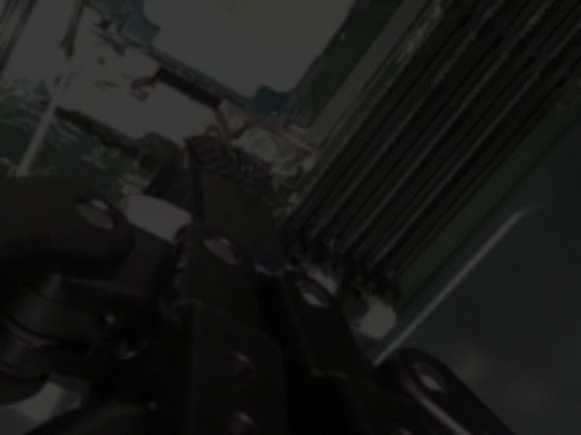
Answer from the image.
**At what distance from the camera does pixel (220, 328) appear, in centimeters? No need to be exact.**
Its depth is about 10 cm.

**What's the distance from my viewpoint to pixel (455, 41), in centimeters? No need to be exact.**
21 cm, roughly.

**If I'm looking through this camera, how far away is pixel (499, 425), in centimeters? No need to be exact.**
It's 12 cm away.

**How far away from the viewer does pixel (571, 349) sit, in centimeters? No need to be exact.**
Somewhere near 20 cm.

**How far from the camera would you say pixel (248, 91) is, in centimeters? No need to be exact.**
The depth is 21 cm.

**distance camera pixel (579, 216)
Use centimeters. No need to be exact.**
Roughly 22 cm from the viewpoint.

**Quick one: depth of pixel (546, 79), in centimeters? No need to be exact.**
Around 22 cm.

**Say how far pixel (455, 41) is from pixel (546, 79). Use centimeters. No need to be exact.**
I'd say 3 cm.

